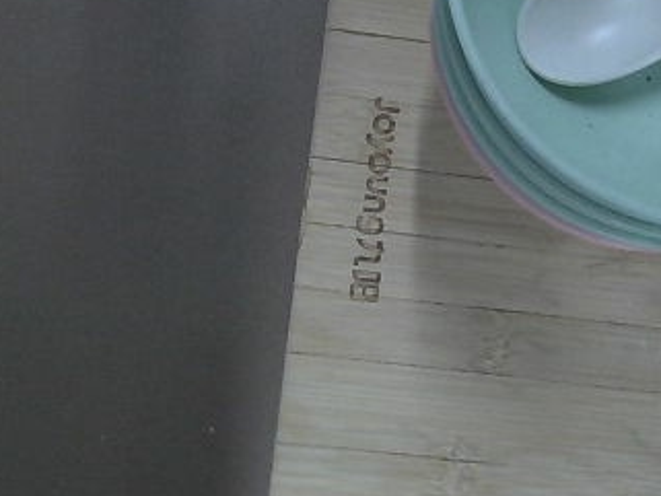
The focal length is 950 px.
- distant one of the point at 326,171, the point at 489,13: The point at 326,171.
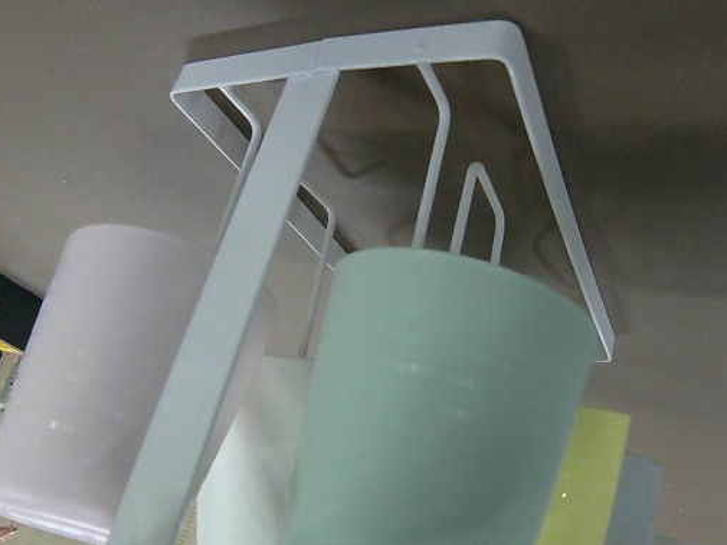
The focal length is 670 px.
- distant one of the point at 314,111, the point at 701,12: The point at 314,111.
